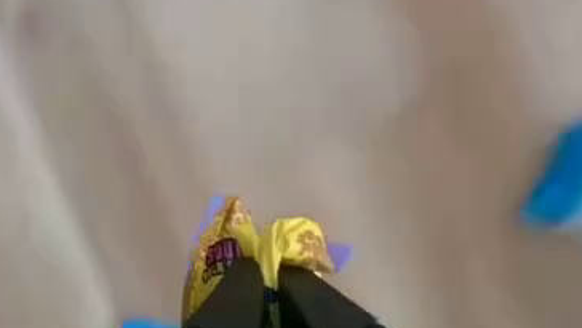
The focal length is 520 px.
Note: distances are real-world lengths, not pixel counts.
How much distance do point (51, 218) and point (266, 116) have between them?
8.9 centimetres

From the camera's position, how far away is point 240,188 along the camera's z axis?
0.599ft

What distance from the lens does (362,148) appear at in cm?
18.1

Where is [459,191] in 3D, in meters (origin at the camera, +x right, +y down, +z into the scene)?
(0.055, 0.009, 0.181)

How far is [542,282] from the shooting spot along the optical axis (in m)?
0.182

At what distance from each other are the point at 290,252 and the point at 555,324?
0.402ft

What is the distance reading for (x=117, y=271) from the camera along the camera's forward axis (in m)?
0.185

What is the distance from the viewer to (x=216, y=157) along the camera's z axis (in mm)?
182

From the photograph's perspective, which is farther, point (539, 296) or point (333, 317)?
point (539, 296)

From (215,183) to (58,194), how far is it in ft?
0.197

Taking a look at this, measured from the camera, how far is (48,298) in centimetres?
18.7

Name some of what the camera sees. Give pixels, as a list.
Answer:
- crumpled yellow packet (251, 245)

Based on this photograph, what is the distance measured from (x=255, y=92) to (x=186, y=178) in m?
0.039

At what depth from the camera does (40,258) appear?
0.609ft

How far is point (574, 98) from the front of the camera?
17.9 cm

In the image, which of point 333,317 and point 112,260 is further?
point 112,260

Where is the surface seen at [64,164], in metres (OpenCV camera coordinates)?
(-0.084, 0.000, 0.184)
